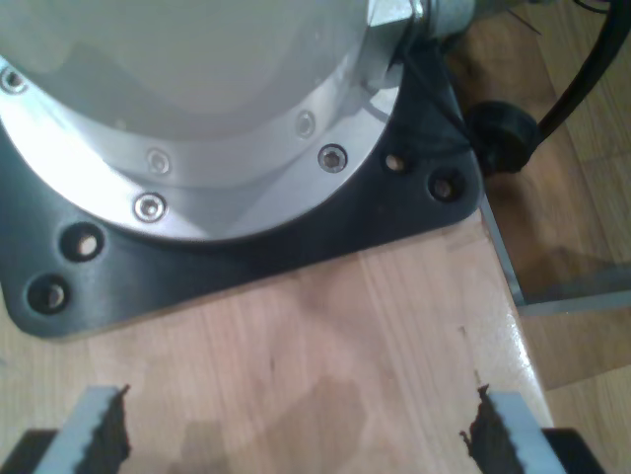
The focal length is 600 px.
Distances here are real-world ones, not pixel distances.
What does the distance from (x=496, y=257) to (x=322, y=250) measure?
0.057 metres

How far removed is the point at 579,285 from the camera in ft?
3.150

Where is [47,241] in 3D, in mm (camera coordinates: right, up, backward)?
(-79, 0, -179)

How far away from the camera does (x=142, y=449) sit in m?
0.177

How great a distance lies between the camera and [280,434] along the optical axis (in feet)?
0.594

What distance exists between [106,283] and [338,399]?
0.078 meters

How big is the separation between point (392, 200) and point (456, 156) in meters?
0.026

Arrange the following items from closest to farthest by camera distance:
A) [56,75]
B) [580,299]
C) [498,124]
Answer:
1. [56,75]
2. [498,124]
3. [580,299]

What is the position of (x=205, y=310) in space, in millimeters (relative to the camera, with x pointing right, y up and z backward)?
(-34, -21, -184)

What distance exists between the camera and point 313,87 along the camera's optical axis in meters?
0.142

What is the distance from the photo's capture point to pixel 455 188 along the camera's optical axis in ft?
0.637

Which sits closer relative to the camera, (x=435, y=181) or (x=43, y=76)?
(x=43, y=76)

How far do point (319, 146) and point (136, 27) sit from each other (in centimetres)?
8.3

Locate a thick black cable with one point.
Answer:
[582,79]

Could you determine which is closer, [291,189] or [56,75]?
[56,75]

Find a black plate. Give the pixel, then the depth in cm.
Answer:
(297, 237), 18.5 cm

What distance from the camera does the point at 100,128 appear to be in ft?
0.467

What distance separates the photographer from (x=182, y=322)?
0.183 m

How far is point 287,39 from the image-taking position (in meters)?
0.118
